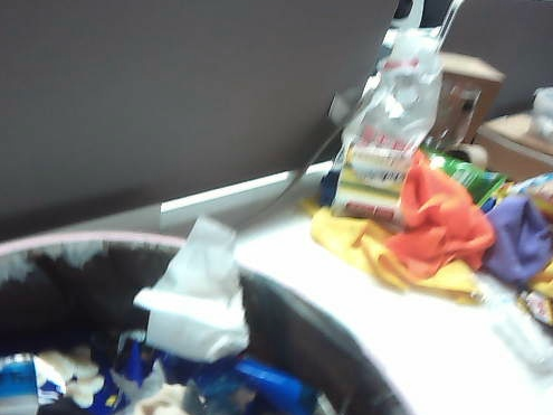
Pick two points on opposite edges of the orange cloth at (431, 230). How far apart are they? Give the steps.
Real size ≈ 14.8 cm
Edges: (405, 264), (465, 188)
Size in the image = √((465 − 405)² + (264 − 188)²) = 97 px
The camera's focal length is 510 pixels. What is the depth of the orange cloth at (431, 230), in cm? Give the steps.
Distance from the camera = focal length × real size ÷ size in the image = 510 × 14.8 ÷ 97 = 77.8 cm
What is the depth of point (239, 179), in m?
0.802
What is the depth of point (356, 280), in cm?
70.7
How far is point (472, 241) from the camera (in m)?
0.751
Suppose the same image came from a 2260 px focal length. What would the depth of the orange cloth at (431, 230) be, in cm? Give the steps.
Distance from the camera = focal length × real size ÷ size in the image = 2260 × 14.8 ÷ 97 = 344.8 cm
